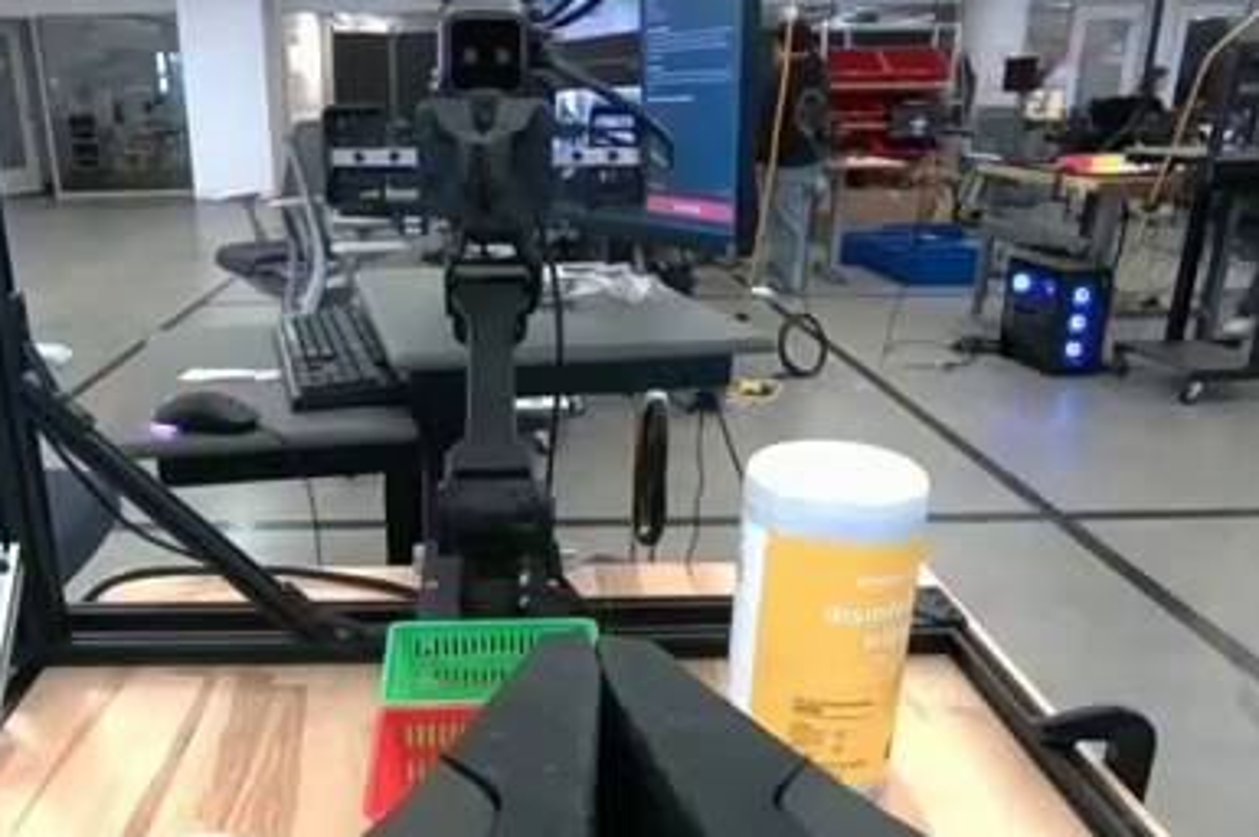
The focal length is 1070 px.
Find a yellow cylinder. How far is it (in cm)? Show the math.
Position in the image: (828, 616)
Opposite edges: (735, 603), (911, 620)
Size in pixels = √((911 - 735)² + (620 - 603)²) = 177 px
Physical size ≈ 10.2 cm
Distance = focal length · physical size / size in pixels = 1070 · 10.2 / 177 = 61.7 cm
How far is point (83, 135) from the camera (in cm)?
512.1
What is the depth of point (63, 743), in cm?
73.9
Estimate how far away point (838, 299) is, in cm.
587.0
